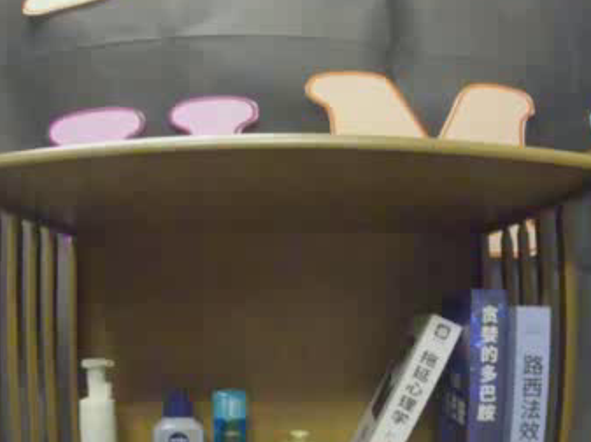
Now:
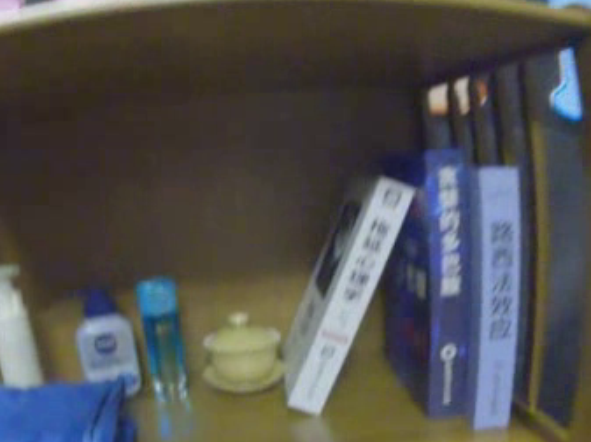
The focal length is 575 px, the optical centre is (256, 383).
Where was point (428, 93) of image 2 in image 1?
[488, 238]
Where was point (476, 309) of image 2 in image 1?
[506, 434]
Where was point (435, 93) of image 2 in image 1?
[494, 238]
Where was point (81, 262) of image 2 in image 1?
[167, 366]
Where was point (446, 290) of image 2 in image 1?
[481, 416]
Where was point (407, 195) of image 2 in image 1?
[455, 331]
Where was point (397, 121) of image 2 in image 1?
[458, 262]
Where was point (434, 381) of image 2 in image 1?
out of view
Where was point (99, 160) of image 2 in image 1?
[197, 276]
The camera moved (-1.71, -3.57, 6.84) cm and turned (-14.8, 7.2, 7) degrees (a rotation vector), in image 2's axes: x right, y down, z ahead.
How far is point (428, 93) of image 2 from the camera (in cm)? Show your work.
In image 1: (488, 238)
Lens distortion: too large to triangulate
Depth ≈ 56.0 cm
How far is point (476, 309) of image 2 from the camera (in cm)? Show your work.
In image 1: (506, 434)
Lens distortion: too large to triangulate
Depth ≈ 45.6 cm
